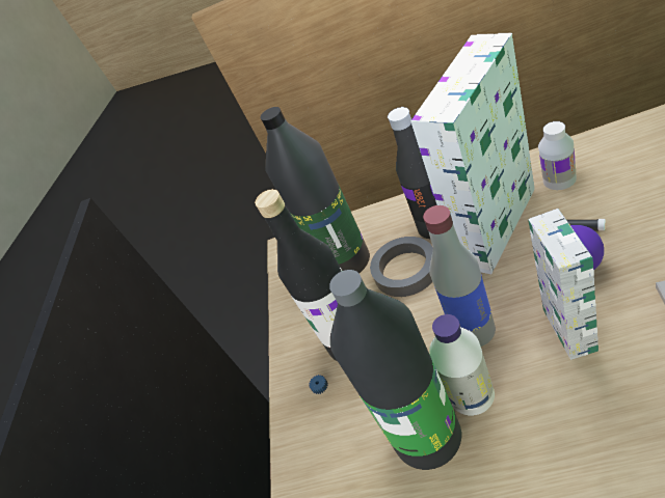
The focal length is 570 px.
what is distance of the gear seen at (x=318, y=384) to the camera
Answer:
32.0 inches.
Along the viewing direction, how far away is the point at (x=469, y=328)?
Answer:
It's about 29.3 inches away.
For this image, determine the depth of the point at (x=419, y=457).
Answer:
Estimated at 26.1 inches.
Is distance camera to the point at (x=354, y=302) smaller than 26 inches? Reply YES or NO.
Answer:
YES.
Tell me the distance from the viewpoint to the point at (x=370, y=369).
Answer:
The camera is 21.0 inches from the point at (x=370, y=369).
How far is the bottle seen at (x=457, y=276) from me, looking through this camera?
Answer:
About 26.7 inches.
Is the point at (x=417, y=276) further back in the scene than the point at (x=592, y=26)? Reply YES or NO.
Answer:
NO.
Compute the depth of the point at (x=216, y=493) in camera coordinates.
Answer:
Somewhere near 43.1 inches.
